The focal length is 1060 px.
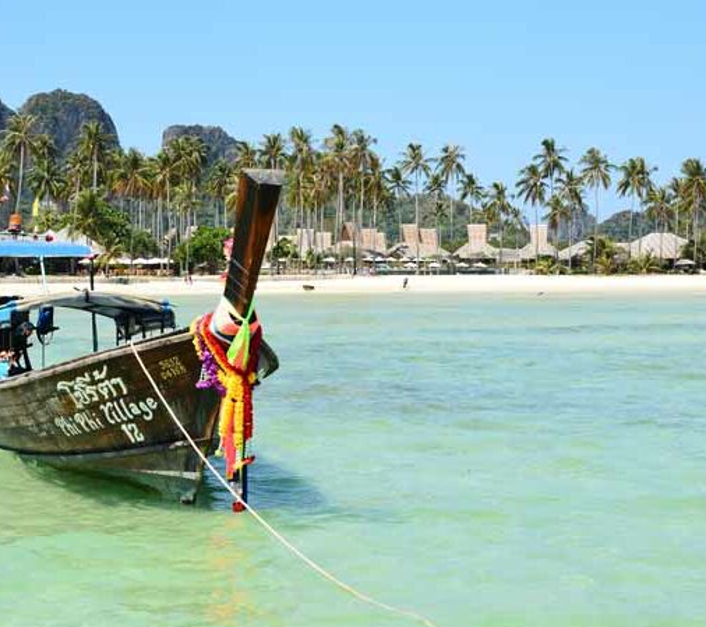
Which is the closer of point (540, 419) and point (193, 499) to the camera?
point (193, 499)

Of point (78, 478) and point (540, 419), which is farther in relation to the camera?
point (540, 419)

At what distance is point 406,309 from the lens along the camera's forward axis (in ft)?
189

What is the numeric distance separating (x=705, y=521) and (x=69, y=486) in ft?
23.3

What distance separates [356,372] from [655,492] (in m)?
14.1

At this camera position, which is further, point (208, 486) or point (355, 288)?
point (355, 288)

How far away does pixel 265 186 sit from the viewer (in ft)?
27.6

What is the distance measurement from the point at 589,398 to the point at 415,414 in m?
4.28

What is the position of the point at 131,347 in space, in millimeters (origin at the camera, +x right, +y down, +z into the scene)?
(-2113, 320, 10125)

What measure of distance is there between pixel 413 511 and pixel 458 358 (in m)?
18.1

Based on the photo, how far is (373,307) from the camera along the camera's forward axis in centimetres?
5860

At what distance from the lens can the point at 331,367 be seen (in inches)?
1079

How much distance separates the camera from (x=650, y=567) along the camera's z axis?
31.7 feet

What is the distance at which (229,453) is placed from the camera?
32.7 feet

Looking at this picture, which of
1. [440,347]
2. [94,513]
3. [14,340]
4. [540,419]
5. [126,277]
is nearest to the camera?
[94,513]

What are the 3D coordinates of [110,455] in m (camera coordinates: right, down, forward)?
(-2.52, 1.48, 11.04)

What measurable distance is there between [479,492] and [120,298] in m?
4.94

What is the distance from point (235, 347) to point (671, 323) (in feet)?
131

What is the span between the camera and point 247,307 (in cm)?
947

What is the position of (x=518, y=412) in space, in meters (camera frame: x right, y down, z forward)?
(3.00, 1.80, 19.30)

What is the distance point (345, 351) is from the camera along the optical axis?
3220 centimetres

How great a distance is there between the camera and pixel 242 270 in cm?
912

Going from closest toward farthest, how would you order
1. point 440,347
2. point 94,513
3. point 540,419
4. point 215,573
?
point 215,573
point 94,513
point 540,419
point 440,347
